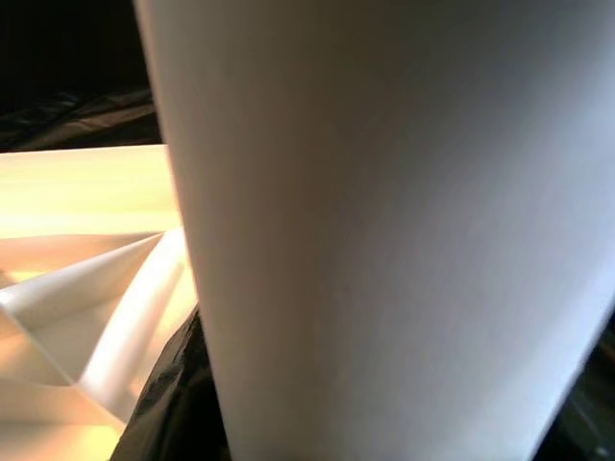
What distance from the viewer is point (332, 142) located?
0.044 meters

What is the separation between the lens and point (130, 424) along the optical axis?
0.197ft

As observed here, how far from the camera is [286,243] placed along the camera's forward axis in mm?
50

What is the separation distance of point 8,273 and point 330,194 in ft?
1.084

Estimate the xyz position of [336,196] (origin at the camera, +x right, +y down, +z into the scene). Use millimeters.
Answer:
(3, -3, 46)

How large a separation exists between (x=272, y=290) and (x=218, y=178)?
1.7 centimetres

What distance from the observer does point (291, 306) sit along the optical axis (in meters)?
0.052

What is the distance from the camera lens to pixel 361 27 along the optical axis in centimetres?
4.0

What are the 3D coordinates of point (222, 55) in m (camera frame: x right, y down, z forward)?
(-0.010, -0.019, 0.044)

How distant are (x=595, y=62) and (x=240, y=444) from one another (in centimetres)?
7.1

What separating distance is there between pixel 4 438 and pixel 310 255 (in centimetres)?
21.8

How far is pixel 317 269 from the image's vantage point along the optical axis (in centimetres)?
5.0

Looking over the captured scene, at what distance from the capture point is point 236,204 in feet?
0.165

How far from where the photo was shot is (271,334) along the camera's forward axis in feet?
0.181

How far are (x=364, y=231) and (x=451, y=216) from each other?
1.0 cm

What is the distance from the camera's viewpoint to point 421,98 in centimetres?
4.2

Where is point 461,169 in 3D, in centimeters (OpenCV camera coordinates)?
(1.8, -0.6, 4.5)
